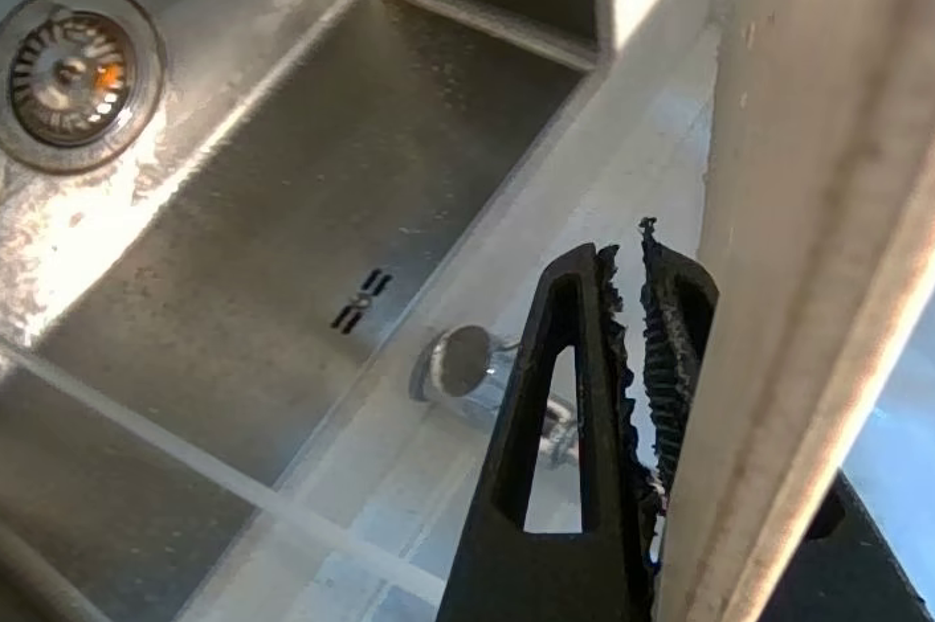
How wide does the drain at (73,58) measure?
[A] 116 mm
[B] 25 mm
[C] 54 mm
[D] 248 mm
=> A
